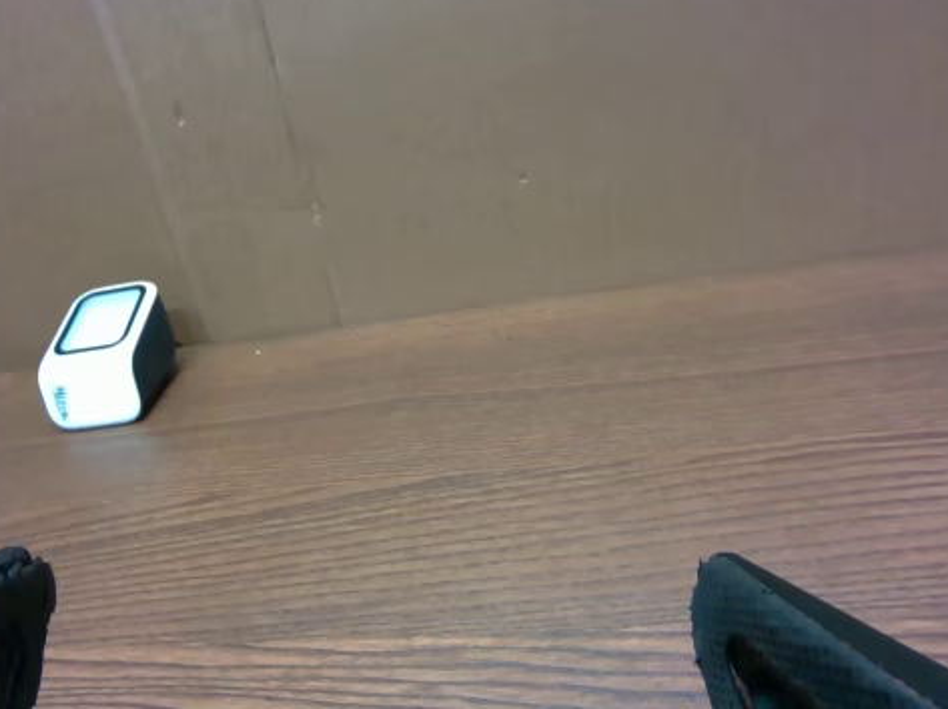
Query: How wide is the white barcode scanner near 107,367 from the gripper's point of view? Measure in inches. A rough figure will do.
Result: 5in.
